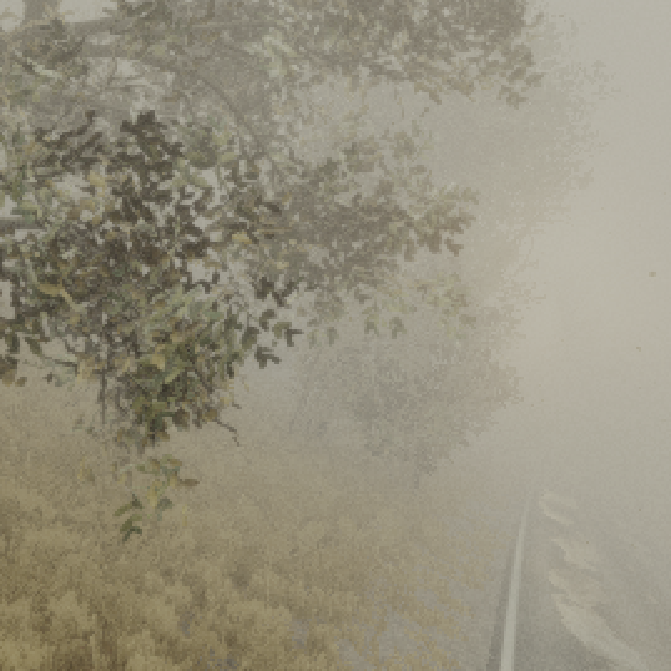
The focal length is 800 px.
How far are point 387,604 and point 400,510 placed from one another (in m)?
7.72

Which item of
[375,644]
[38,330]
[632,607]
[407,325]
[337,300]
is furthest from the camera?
[407,325]

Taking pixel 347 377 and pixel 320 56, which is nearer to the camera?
pixel 320 56

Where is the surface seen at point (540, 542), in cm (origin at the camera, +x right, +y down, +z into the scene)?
(634, 611, 2745)

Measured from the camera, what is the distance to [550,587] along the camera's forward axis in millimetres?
20464

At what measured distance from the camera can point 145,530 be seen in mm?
11102

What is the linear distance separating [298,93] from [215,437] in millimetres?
13760

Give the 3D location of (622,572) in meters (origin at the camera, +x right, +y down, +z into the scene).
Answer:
(8.89, 6.99, 27.69)

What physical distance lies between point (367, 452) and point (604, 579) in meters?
8.29

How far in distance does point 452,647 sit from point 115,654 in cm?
665

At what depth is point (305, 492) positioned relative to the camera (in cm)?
1855

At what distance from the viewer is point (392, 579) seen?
1409cm

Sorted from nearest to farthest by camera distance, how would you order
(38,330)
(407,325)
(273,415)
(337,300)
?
(38,330)
(337,300)
(407,325)
(273,415)

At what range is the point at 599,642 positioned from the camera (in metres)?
16.8

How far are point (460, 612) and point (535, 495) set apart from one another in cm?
3045

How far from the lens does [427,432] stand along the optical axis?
24.6 metres

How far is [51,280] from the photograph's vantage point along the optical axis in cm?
769

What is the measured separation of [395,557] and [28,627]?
1040 cm

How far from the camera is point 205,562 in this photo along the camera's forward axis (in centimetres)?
1180

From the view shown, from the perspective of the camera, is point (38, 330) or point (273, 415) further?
point (273, 415)

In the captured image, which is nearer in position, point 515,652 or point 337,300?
point 337,300

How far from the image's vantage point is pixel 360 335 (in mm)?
26156
